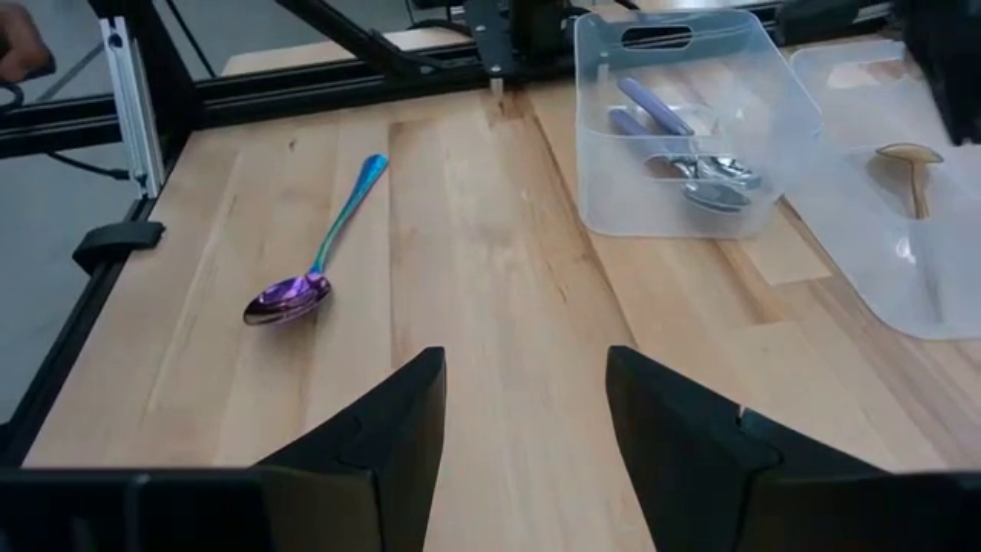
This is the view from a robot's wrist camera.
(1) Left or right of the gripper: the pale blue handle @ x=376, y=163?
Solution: Left, no doubt.
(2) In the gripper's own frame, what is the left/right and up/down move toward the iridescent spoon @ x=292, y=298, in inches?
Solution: The in-plane displacement from the gripper axis to the iridescent spoon @ x=292, y=298 amounts to 5.1 inches left and 2.4 inches down.
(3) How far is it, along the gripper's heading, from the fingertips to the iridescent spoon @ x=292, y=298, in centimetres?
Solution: It's 18.2 centimetres.
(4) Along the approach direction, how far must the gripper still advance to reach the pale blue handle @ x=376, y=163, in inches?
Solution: 13.3 inches or so.
